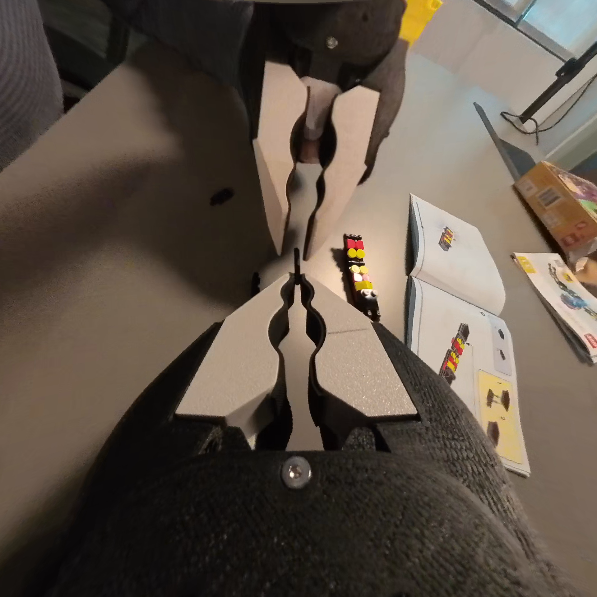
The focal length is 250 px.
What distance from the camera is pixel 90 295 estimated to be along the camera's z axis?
14.1 cm

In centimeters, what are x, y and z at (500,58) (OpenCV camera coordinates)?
(178.5, -211.5, 221.1)

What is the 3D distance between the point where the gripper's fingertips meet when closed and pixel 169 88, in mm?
251

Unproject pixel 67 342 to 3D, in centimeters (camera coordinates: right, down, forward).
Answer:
(-11.8, 2.2, 12.8)

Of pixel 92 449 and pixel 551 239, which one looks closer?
pixel 92 449

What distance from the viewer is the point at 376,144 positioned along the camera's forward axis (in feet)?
0.475

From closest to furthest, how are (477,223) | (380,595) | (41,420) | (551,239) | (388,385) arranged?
1. (380,595)
2. (388,385)
3. (41,420)
4. (477,223)
5. (551,239)

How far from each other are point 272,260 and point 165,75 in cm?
23.7

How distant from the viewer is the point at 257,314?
0.101 m

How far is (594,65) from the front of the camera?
87.43 inches

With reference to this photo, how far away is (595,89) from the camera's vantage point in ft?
7.316

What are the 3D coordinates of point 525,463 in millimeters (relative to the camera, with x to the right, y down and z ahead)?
(165, 120, 182)

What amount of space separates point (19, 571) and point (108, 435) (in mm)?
46

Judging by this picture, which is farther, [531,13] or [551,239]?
[531,13]

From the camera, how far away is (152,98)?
0.233 metres

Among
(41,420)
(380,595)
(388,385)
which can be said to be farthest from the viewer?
(41,420)

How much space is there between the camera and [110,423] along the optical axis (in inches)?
4.68

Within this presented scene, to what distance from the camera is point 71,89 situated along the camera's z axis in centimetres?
34.3

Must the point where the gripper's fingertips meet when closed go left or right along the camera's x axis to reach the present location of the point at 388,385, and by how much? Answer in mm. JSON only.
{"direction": "right", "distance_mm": 26}

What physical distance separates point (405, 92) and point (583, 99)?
335.3cm

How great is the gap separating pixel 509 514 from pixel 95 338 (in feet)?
0.563

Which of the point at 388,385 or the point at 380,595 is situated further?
the point at 388,385

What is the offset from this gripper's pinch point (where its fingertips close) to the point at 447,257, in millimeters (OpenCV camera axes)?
(148, -27, 96)

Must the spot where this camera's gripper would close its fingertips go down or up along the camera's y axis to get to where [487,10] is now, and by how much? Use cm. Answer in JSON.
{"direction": "up", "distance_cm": 227.5}

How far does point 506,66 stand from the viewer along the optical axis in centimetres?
224.8

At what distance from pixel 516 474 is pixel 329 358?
20.3 cm

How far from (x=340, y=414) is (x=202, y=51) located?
357 millimetres
